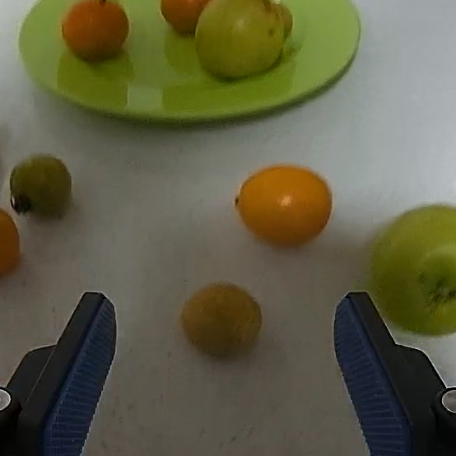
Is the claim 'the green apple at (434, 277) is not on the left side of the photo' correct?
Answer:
Yes.
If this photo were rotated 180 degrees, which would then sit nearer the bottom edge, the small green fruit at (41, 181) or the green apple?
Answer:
The small green fruit.
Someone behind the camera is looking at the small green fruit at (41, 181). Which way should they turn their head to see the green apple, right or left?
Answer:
Right.
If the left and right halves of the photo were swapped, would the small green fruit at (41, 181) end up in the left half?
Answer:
No.
